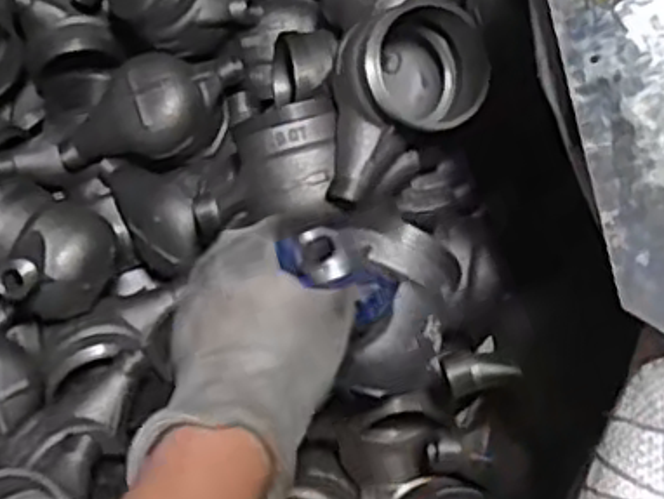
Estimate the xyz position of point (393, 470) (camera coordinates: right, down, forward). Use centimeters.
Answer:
(4.2, 14.7, 68.8)

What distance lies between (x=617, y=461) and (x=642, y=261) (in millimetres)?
64

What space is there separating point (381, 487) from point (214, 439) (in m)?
0.330

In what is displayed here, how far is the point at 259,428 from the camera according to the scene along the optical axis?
394 millimetres

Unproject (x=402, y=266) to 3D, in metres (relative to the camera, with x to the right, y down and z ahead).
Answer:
(0.037, 0.009, 0.533)

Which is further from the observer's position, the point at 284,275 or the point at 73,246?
the point at 73,246

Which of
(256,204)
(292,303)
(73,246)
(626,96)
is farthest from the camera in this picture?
(73,246)

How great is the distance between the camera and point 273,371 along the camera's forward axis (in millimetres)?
407

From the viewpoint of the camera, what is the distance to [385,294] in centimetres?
48.2

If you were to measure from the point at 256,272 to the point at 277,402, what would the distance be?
62mm

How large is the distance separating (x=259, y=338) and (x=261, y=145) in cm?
24.4

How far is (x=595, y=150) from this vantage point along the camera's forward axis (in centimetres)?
34.7

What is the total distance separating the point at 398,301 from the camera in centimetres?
52.5

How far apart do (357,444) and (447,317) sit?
0.379 feet

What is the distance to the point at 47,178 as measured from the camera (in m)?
0.852

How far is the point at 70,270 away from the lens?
0.711 metres

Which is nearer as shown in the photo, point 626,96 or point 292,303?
point 626,96

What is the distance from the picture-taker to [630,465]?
1.049 feet

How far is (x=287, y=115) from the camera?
637 mm

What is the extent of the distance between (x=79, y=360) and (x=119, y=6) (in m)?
0.277

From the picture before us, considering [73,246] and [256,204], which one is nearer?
[256,204]

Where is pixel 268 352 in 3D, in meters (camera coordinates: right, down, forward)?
(-0.025, 0.041, 0.412)

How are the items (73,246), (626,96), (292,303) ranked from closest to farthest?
(626,96)
(292,303)
(73,246)
